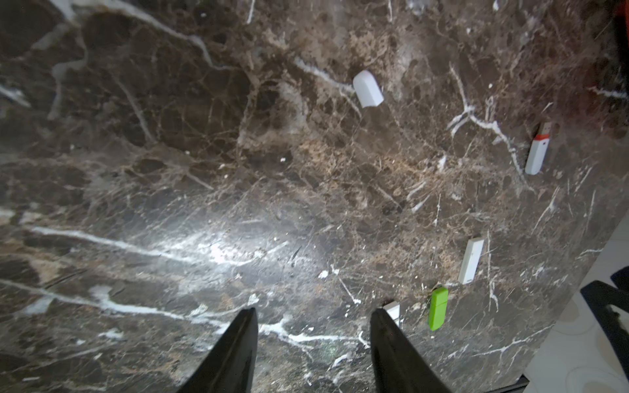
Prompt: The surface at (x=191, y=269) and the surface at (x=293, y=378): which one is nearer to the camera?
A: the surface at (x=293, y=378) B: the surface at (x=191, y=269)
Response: B

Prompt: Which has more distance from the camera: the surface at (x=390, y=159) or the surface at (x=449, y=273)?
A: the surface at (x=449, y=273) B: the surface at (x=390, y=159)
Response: A

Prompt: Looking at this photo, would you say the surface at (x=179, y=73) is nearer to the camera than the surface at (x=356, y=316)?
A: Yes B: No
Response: A

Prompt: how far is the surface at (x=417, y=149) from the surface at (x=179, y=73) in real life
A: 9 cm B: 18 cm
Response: B

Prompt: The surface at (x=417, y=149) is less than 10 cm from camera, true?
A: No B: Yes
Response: A

